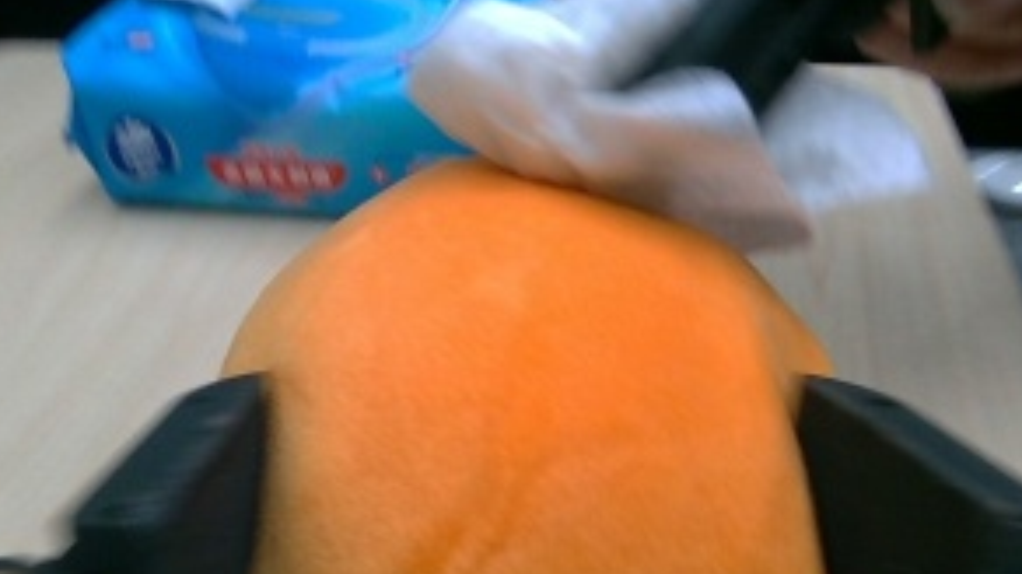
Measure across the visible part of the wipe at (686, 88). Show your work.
Real span ≈ 7.6 cm
Opposite edges: (458, 11), (926, 169)
Span in the image = √((926 - 458)² + (169 - 11)²) = 494 px
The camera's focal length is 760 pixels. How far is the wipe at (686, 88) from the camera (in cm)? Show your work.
Distance from the camera = focal length · real span / span in the image = 760 · 7.6 / 494 = 11.7 cm
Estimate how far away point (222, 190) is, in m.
0.323
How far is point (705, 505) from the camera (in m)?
0.082
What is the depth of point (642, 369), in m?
0.087
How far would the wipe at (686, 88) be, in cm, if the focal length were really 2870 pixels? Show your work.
Distance from the camera = focal length · real span / span in the image = 2870 · 7.6 / 494 = 44.2 cm
